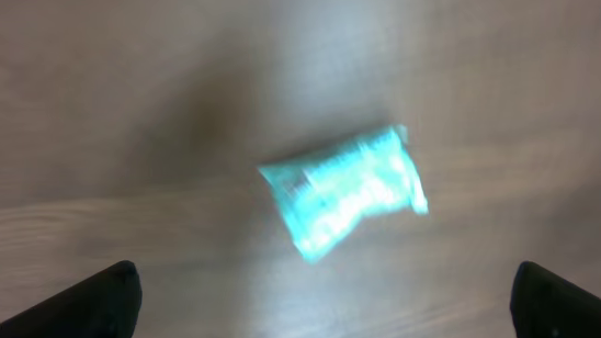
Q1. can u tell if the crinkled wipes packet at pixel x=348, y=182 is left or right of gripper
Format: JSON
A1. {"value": "right"}

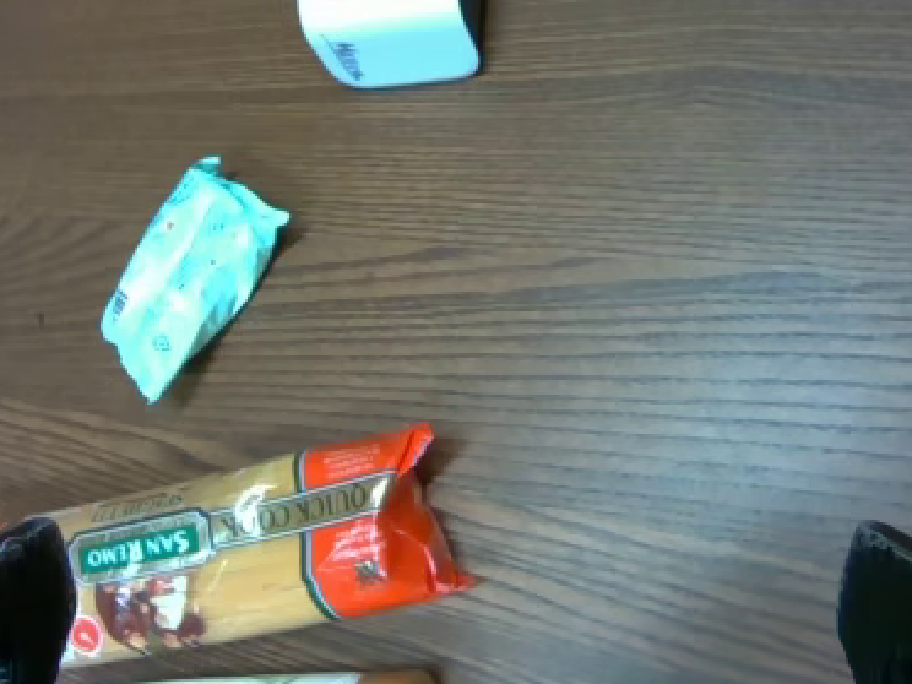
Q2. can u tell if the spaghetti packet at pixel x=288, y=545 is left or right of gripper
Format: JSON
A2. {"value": "left"}

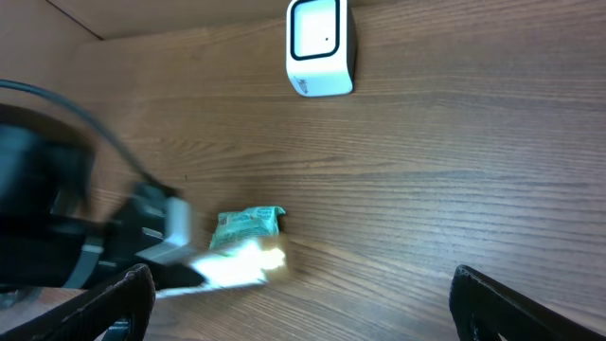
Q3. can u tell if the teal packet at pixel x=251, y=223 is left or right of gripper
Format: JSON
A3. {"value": "left"}

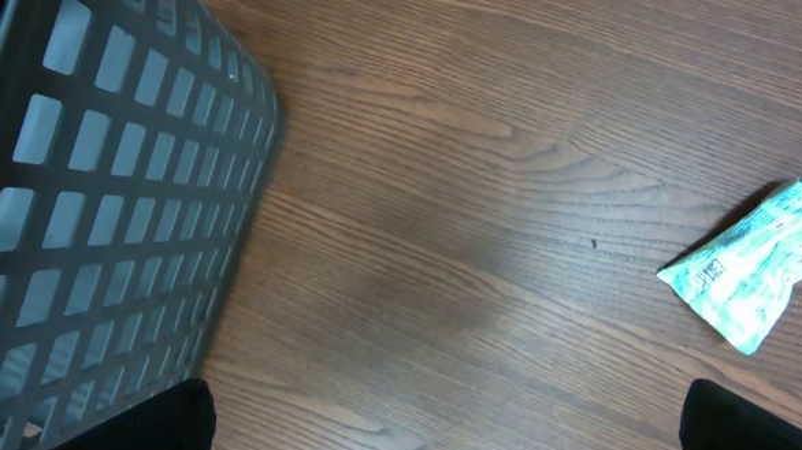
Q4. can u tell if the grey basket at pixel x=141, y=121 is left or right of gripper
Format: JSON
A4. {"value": "left"}

